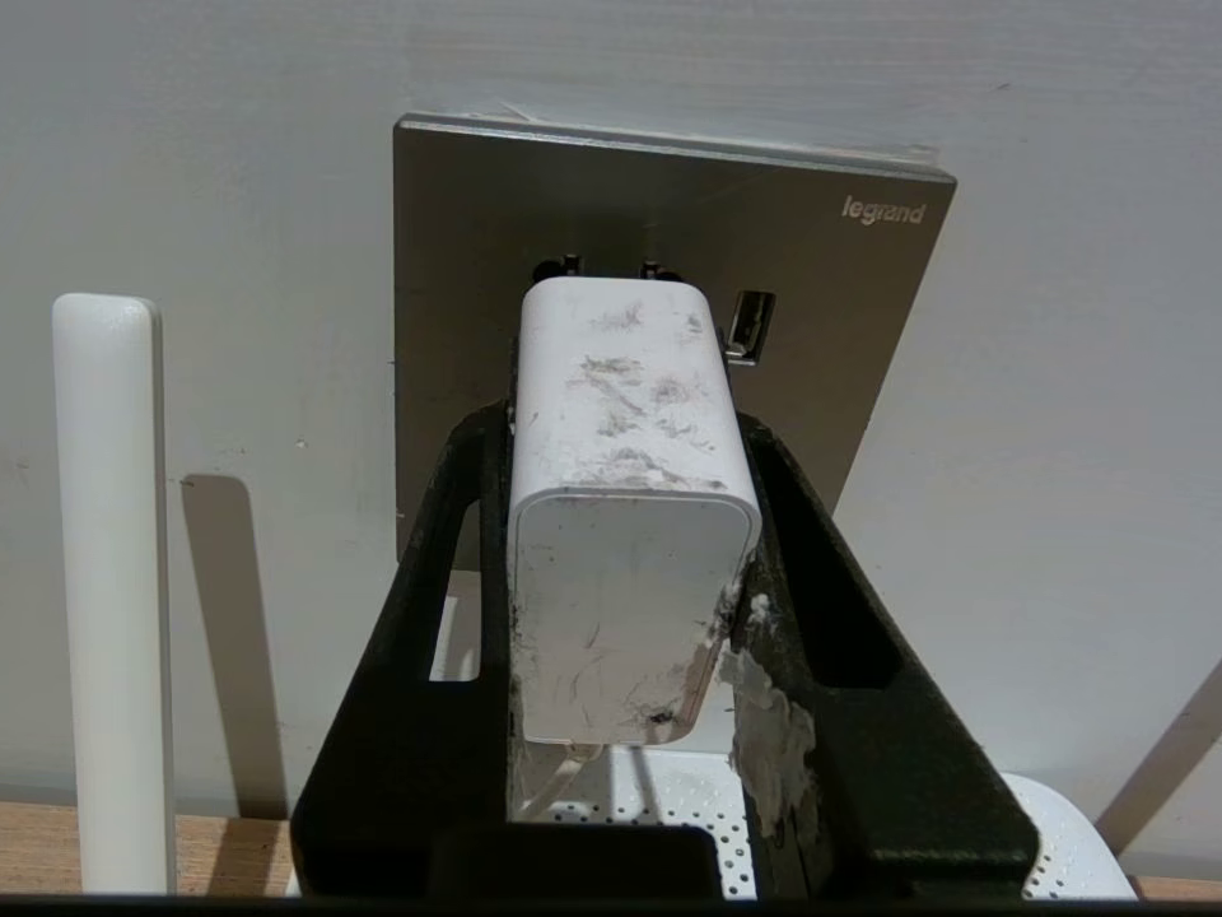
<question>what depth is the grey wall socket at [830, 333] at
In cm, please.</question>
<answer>14.4 centimetres.</answer>
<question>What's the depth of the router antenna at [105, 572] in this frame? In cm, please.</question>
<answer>12.1 centimetres.</answer>
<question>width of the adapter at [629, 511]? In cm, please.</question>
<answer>3.1 centimetres.</answer>
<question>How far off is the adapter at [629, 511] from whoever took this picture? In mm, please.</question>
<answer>102 millimetres.</answer>
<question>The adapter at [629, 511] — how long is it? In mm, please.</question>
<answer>70 millimetres.</answer>
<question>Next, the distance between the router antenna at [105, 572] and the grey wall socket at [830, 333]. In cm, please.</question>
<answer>12.3 centimetres.</answer>
